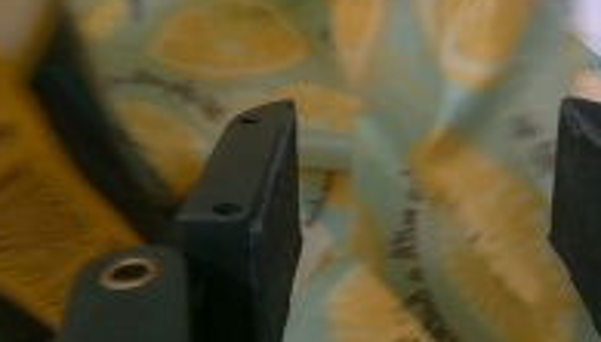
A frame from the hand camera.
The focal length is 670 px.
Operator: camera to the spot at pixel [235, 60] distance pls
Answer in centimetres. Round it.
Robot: 20 cm from the camera.
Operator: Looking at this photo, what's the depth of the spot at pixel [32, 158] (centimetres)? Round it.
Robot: Looks like 11 cm.
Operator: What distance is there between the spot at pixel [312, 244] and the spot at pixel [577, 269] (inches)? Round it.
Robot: About 5 in apart.
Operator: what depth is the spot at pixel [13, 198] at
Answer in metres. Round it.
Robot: I'd estimate 0.11 m.
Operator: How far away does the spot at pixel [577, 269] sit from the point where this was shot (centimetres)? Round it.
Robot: About 9 cm.
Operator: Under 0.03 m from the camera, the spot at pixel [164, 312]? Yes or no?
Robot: no
